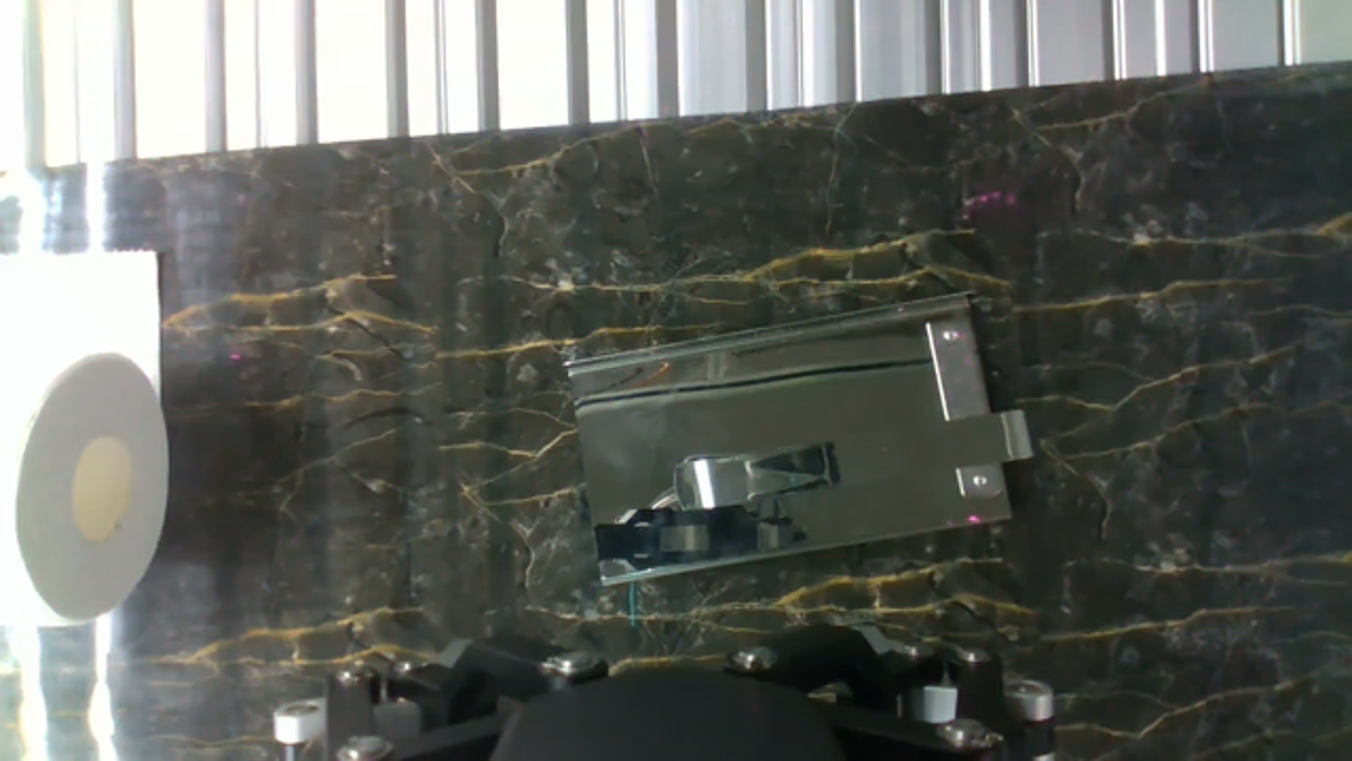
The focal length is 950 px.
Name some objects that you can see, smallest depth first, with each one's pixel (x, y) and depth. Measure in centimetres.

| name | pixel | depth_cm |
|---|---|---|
| white tape roll | [83, 451] | 34.7 |
| shiny metal plate | [875, 423] | 40.8 |

